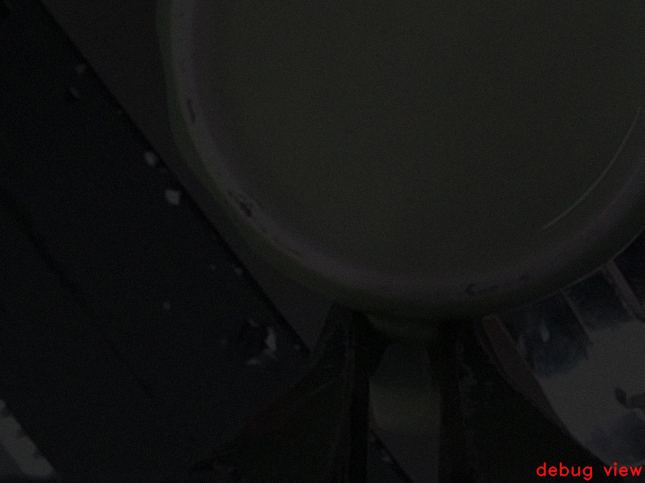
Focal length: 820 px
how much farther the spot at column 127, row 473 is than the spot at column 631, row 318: 5.4 cm.
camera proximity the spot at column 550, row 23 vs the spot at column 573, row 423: The spot at column 550, row 23.
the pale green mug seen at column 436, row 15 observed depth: 10.6 cm.
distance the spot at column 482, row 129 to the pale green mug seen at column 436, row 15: 1.6 cm.
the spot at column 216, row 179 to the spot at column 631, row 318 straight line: 22.4 cm.
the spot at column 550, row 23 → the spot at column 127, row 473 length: 29.4 cm.
